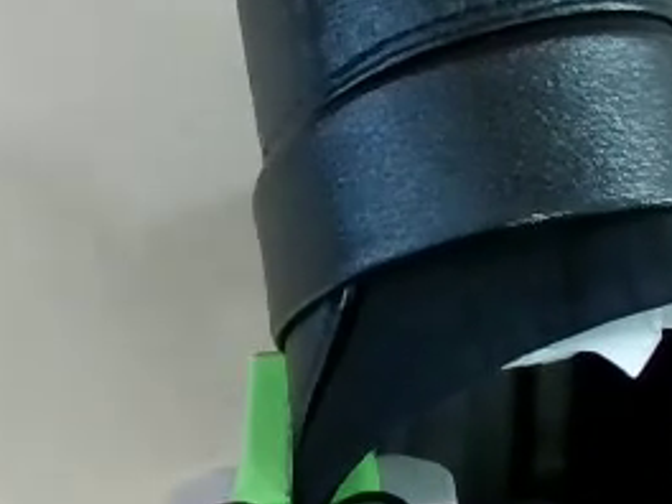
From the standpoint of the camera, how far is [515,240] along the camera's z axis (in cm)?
10.0

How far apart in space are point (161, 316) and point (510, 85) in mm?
201

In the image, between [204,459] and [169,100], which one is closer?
[169,100]

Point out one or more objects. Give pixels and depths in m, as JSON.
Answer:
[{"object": "black shoe", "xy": [467, 36], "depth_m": 0.103}]

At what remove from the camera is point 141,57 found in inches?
10.16

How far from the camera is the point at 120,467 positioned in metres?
0.300

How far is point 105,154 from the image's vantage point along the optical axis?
0.875 ft

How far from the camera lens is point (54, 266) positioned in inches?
10.91

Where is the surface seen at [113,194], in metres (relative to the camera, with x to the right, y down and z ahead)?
(-0.067, -0.017, 0.271)

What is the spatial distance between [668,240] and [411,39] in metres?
0.038

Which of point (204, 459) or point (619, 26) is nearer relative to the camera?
point (619, 26)

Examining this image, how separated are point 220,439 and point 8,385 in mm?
72

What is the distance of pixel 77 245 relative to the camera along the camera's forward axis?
0.275 metres

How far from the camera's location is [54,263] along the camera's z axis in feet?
0.909

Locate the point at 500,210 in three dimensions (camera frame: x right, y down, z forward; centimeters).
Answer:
(1.8, -0.4, 9.9)

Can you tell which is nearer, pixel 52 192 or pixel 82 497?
pixel 52 192

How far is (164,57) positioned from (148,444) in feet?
0.416

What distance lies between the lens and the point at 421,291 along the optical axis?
104 millimetres
